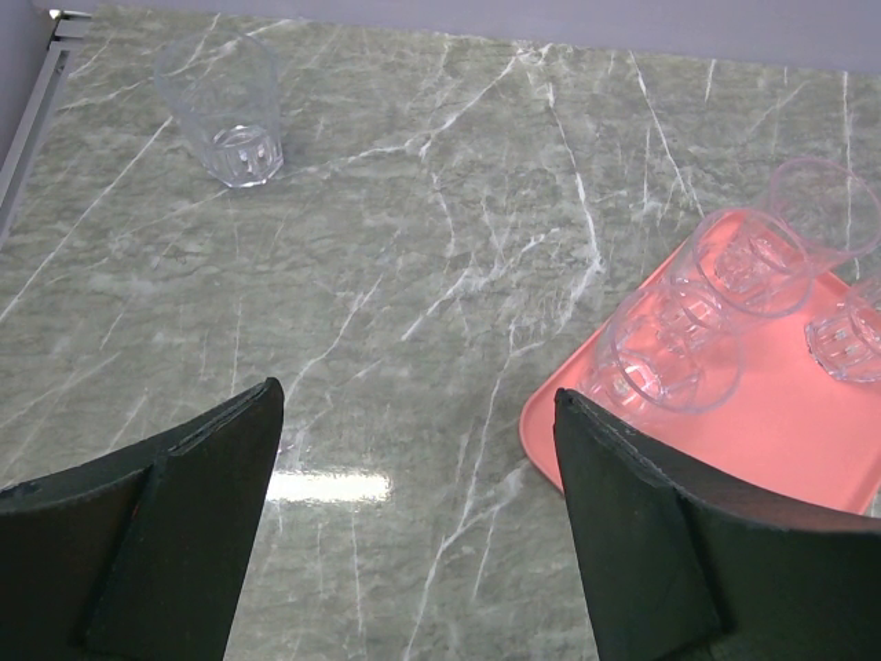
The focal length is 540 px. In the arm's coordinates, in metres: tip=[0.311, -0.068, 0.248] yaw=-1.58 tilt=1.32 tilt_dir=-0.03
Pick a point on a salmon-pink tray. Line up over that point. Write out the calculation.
Salmon-pink tray: at (796, 433)
Where the gripper would land: (391, 507)
Gap right in the picture ≈ 0.302 m
Gap up in the picture ≈ 0.062 m
Picture right, in the arm's axes = (cos(yaw), sin(yaw)) = (cos(-1.58), sin(-1.58)) = (-0.009, -1.000)
Picture up, in the arm's axes = (-sin(yaw), cos(yaw)) = (1.000, -0.009)
Move = gap right · picture right + gap up · picture up = 0.302 · (-0.009, -1.000) + 0.062 · (1.000, -0.009) = (0.059, -0.303) m
Goal = tip + move = (0.311, -0.068) + (0.059, -0.303) = (0.370, -0.371) m
Length of the move = √(0.059² + (-0.303)²) = 0.309 m
Lined up already (within 0.02 m)? 0.309 ≥ 0.02, so no
